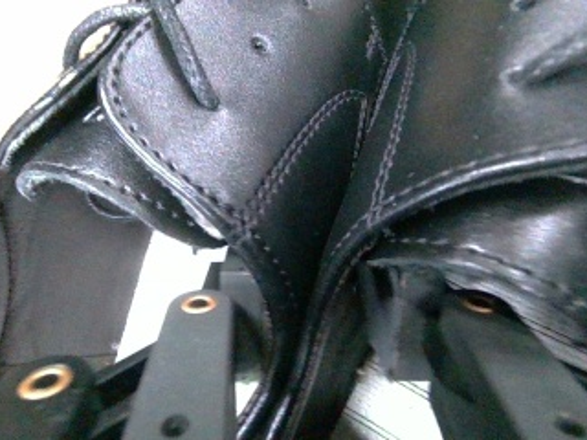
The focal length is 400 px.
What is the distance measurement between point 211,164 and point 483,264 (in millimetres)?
54

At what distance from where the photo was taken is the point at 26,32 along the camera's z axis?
0.24 meters

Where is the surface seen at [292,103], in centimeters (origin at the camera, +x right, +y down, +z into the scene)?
(0.0, -3.0, 10.1)

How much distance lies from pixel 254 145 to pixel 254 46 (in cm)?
2.7

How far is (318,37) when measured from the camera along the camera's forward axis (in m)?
0.12

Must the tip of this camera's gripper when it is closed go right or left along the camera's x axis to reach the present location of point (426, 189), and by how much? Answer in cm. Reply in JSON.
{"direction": "right", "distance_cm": 1.9}

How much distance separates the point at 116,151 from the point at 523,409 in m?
0.08

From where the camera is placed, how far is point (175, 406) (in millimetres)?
53

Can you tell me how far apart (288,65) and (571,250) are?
76mm

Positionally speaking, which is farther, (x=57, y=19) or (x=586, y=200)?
(x=57, y=19)

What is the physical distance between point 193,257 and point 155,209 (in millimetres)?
104

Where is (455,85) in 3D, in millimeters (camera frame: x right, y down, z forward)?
(33, -28, 83)

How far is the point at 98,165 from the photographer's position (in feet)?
0.26

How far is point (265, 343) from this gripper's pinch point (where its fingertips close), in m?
0.04

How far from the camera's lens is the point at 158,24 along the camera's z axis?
0.09 m

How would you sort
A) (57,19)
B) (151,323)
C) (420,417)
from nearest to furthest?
(420,417) < (151,323) < (57,19)

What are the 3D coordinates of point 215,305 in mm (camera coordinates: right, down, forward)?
(-15, 16, 76)

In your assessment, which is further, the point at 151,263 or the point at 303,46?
the point at 151,263

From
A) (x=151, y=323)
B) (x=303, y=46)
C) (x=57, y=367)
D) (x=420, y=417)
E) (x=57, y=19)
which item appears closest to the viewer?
(x=57, y=367)

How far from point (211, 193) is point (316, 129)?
4.0 centimetres

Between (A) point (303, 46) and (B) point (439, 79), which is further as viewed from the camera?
(A) point (303, 46)

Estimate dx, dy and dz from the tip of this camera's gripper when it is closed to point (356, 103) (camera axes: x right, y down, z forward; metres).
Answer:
(0.014, -0.043, 0.014)

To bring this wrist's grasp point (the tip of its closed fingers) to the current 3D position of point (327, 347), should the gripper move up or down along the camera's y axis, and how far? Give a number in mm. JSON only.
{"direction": "down", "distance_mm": 22}

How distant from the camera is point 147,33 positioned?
3.30 inches

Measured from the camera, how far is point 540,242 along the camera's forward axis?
6.9cm

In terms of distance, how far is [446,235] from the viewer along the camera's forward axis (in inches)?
2.85

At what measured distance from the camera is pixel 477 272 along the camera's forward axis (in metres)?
0.07
